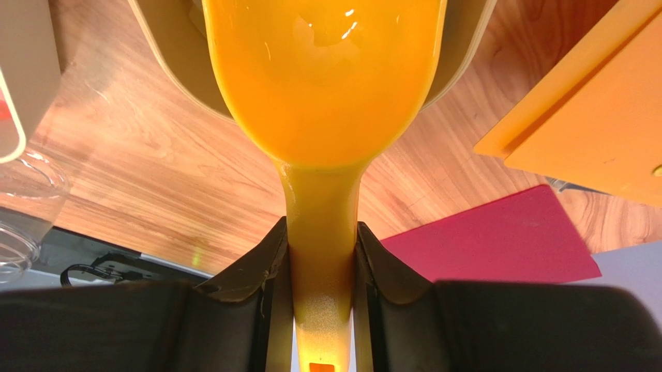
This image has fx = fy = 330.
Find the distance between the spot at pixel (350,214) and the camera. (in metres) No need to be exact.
0.10
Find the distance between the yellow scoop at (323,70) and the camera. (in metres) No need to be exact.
0.08
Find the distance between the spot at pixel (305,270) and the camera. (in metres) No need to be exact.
0.11
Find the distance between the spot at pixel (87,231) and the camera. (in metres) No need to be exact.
0.31
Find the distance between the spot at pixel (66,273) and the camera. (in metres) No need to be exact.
0.37
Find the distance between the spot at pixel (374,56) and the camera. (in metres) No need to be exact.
0.08
